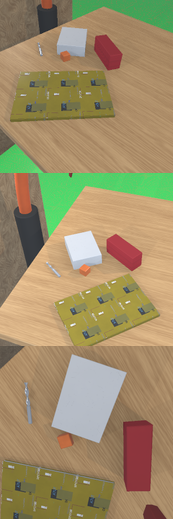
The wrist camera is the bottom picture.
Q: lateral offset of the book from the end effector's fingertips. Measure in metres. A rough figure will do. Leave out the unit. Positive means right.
-0.02
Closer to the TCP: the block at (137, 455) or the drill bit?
block
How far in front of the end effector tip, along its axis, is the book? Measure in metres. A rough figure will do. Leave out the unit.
0.26
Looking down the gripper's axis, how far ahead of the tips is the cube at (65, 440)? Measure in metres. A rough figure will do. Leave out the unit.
0.27
